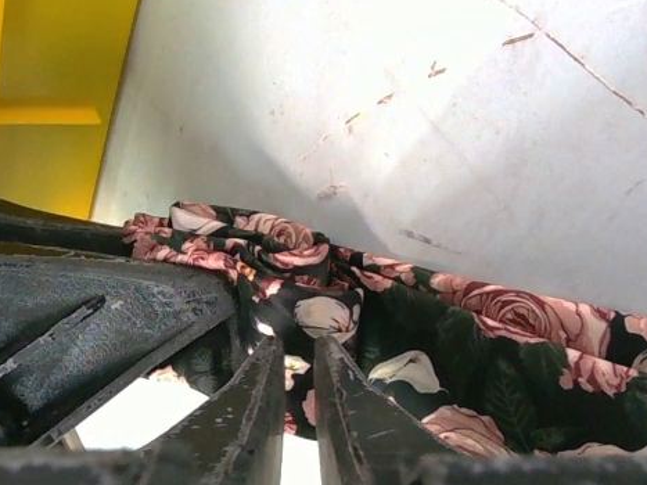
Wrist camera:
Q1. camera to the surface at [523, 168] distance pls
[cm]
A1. 12.2 cm.

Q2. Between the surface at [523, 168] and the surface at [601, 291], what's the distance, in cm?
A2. 2.8 cm.

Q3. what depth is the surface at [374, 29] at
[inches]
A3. 5.7 in.

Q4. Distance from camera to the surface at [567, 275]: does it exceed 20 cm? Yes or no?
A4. No.

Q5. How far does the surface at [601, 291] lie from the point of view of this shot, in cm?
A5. 11.4 cm.

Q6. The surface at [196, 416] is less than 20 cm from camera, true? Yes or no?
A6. Yes.

